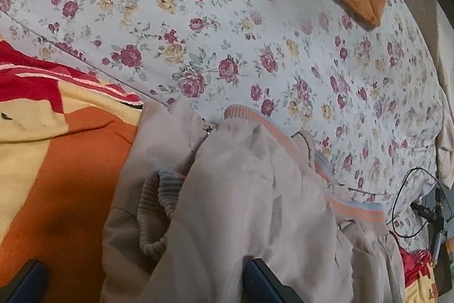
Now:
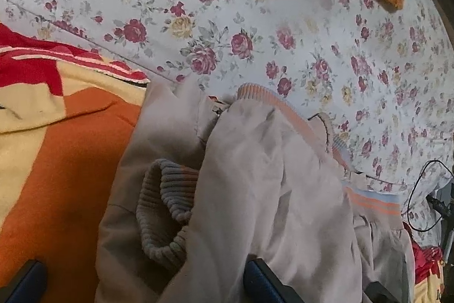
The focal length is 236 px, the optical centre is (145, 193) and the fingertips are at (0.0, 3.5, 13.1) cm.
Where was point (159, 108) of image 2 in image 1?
[155, 123]
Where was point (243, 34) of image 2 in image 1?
[230, 59]
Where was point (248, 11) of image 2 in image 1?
[235, 37]
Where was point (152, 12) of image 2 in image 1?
[147, 38]
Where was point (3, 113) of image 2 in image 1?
[9, 123]
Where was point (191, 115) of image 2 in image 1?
[184, 131]
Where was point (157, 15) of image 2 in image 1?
[152, 42]
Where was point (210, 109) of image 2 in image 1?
[201, 126]
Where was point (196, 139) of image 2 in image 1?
[189, 152]
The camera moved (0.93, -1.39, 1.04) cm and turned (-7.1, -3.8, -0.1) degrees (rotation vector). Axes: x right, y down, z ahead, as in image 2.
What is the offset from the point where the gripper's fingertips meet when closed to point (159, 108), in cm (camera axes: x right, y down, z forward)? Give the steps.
In image 1: (155, 123)
Lens distortion: too large to triangulate
Depth: about 13.9 cm
Right of the camera: about 0.9 cm
Down from the camera: about -5.3 cm
From the fingertips = (right, down, depth) - fingertips = (0.9, -5.3, 13.9) - (0.0, 3.5, 13.1) = (0.9, -8.8, 0.8) cm
If I closed now, would that point be between the fingertips? no
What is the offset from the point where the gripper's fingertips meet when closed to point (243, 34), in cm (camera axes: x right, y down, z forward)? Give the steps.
In image 1: (230, 59)
Lens distortion: too large to triangulate
Depth: about 19.0 cm
Right of the camera: about 10.4 cm
Down from the camera: about -16.7 cm
From the fingertips = (right, down, depth) - fingertips = (10.4, -16.7, 19.0) - (0.0, 3.5, 13.1) = (10.4, -20.2, 5.9) cm
If I closed now, would that point be between the fingertips? no
